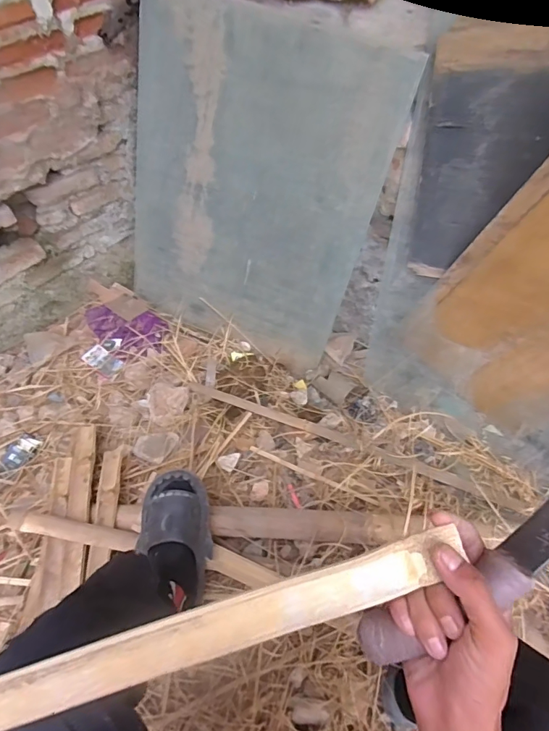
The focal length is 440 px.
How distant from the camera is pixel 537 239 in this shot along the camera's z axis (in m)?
0.75

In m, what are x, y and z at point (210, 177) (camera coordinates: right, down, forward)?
(-0.158, -0.462, 1.097)

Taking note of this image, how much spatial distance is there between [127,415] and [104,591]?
0.65 metres

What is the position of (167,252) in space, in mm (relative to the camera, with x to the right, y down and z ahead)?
(-306, -321, 1269)

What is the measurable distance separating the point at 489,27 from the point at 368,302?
0.59 meters

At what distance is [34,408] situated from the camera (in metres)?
1.15

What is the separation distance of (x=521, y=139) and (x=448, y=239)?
21.0cm

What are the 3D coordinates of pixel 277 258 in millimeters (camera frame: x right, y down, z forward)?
(8, -265, 1099)

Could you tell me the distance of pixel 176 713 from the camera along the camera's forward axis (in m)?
0.75

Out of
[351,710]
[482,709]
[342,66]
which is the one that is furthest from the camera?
[342,66]

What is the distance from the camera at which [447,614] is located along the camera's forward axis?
30.3 cm

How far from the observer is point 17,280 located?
1.23 metres

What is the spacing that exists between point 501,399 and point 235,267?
2.376 feet

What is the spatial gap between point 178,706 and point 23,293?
1.09 metres

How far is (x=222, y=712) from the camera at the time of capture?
74.3 cm

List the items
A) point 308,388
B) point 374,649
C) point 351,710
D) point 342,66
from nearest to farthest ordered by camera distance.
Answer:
point 374,649, point 351,710, point 342,66, point 308,388

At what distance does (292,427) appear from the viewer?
1.11 m

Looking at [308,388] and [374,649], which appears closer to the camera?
[374,649]

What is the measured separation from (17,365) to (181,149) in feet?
2.41

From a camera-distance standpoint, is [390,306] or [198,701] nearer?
[198,701]

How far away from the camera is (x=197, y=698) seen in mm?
767

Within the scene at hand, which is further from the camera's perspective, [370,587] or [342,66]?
[342,66]

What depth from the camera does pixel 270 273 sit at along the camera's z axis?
44.65 inches
